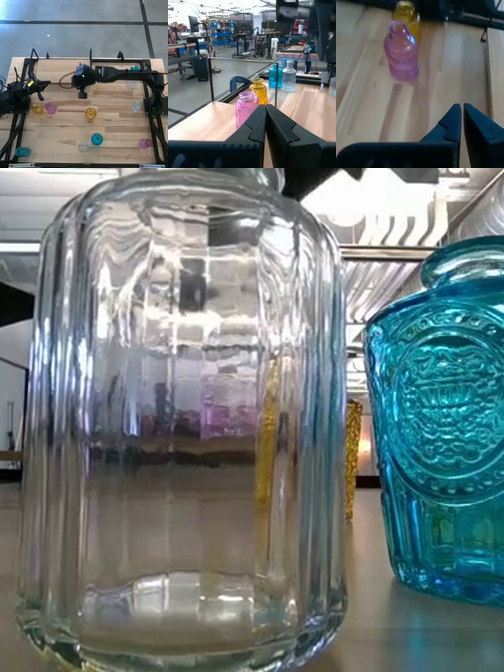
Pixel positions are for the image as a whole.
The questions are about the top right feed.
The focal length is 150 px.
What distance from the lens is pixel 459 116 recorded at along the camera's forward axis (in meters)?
0.079

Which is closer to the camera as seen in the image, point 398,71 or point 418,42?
point 398,71

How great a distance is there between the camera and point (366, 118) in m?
0.312

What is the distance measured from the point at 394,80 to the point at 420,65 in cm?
7.0

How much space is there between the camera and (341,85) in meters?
0.342

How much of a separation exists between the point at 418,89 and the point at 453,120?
0.870ft

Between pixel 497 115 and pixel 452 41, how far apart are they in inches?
9.09

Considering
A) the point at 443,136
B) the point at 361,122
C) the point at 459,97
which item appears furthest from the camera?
the point at 459,97

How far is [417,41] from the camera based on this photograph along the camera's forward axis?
1.303ft

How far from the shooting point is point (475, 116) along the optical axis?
0.077m

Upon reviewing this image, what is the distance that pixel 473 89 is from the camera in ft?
1.113

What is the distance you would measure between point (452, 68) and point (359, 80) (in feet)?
0.681

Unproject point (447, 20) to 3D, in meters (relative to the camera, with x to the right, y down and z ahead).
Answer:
(0.079, -0.181, 0.422)

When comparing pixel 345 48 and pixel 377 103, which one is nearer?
pixel 377 103

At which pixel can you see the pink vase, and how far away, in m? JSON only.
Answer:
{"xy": [403, 53], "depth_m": 0.278}

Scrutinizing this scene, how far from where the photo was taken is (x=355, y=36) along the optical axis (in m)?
0.400

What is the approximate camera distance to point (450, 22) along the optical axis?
0.435m

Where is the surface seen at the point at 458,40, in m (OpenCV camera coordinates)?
(0.107, -0.119, 0.405)
